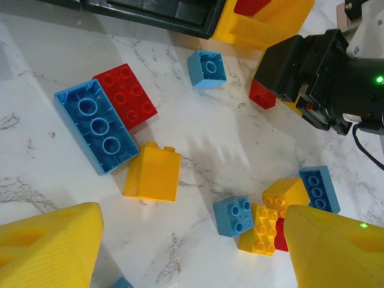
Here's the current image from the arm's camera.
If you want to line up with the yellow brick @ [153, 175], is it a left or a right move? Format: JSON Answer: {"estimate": "left"}
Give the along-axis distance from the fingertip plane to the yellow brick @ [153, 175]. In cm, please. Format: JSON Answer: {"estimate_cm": 7.1}
